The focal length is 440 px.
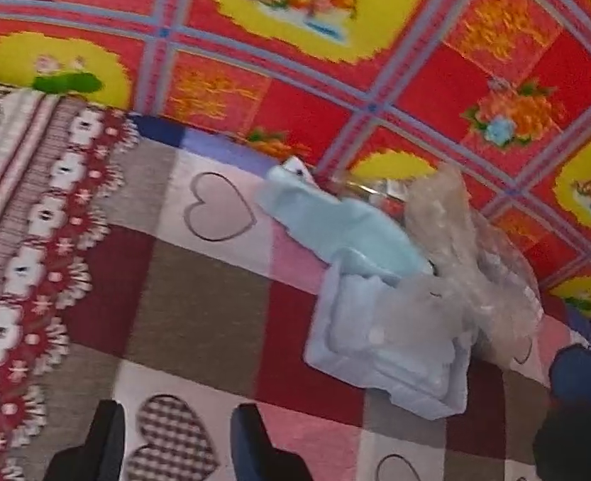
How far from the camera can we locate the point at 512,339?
0.28m

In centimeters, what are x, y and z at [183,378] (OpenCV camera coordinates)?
(-5.8, 7.3, 21.6)

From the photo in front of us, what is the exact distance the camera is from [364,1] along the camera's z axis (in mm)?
229

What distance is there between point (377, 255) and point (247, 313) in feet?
0.30

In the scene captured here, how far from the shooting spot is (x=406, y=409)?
268mm

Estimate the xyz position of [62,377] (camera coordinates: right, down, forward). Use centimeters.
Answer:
(-11.5, 6.8, 18.6)

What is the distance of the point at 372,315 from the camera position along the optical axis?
0.26 m

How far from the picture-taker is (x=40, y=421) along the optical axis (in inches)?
6.67

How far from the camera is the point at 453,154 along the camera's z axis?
321 mm

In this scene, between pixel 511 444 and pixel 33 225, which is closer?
pixel 33 225

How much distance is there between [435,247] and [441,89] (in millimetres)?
107

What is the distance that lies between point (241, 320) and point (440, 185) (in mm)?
174

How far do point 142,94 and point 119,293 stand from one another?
0.15 metres

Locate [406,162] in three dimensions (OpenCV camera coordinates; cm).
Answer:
(9.0, -6.2, 33.4)

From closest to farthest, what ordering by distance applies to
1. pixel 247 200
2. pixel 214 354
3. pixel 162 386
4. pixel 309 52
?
pixel 162 386 < pixel 214 354 < pixel 309 52 < pixel 247 200

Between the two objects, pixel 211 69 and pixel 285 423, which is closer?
pixel 285 423

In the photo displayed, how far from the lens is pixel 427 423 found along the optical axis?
0.27 metres

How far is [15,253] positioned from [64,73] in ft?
0.48

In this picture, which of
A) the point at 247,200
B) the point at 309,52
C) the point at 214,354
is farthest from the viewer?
the point at 247,200

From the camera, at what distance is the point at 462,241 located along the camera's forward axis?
1.008 ft

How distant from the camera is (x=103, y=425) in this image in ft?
0.30

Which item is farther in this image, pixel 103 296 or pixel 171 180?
pixel 171 180

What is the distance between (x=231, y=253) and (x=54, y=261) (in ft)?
0.36
